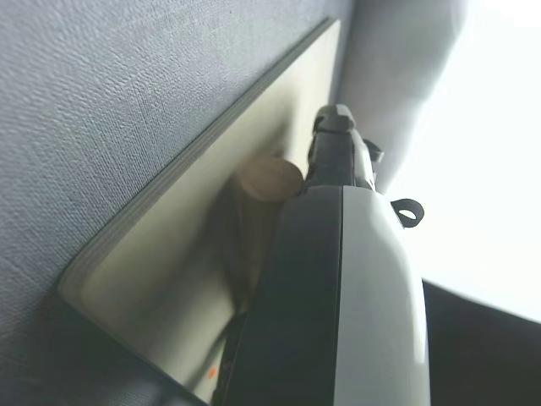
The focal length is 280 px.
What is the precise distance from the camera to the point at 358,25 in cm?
25.9

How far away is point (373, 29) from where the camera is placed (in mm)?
257

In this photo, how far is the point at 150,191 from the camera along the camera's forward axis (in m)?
0.077

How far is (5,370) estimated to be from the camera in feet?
0.176

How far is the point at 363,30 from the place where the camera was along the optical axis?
0.261 metres

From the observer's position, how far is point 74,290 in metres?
0.061

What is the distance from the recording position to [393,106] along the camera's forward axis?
0.999 feet
